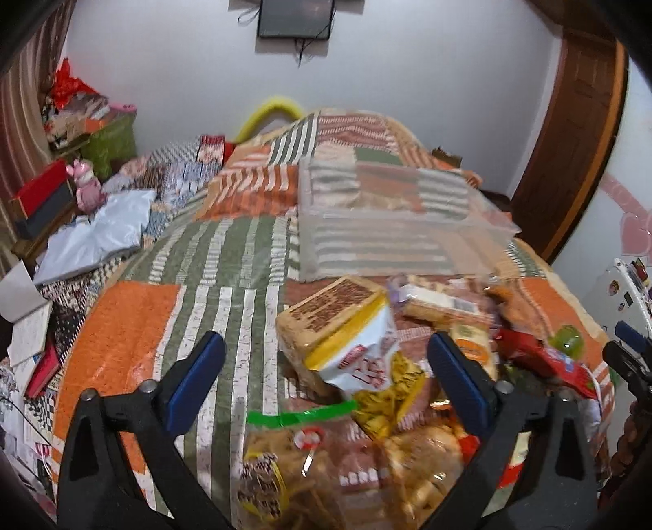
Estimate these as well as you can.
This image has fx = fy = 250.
**In this picture, how far from the camera is the spot at pixel (431,360)?
a: 21.6 cm
b: 10.1 cm
c: 31.6 cm
d: 14.8 cm**
b

**Distance of the spot at pixel (415,460) relative to the spot at pixel (431,360)?
a: 31.4 cm
b: 14.5 cm
c: 6.7 cm
d: 3.1 cm**
c

**Straight-line distance, the spot at pixel (272,112) to the spot at pixel (469,135)?
a: 142.6 cm
b: 203.9 cm**
a

